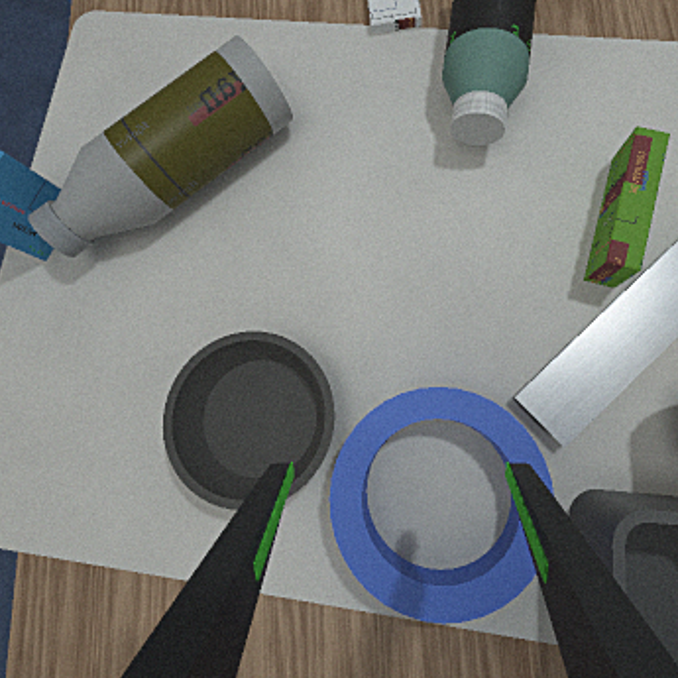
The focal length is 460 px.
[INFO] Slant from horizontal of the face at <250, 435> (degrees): 0 degrees
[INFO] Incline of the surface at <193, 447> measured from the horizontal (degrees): 63 degrees
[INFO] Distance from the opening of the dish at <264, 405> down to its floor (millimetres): 18 millimetres
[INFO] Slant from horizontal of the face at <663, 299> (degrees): 0 degrees
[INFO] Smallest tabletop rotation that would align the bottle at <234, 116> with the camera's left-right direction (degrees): 38 degrees
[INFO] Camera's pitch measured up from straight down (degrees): 14 degrees
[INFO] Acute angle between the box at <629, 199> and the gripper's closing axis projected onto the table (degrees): 73 degrees
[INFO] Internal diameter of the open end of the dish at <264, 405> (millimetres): 80 millimetres
